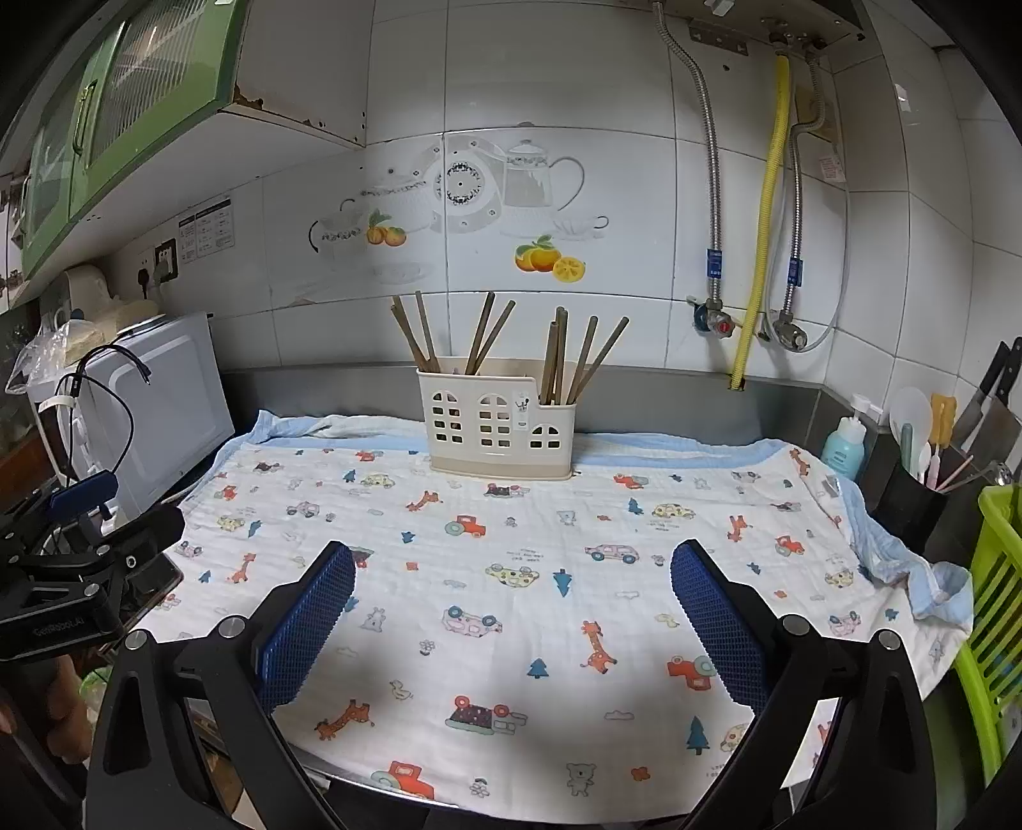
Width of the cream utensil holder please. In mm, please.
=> 190 millimetres
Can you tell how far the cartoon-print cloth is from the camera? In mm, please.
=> 366 millimetres
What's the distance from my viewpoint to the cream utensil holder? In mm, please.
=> 481 millimetres
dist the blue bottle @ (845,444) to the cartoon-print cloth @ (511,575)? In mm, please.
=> 489 millimetres
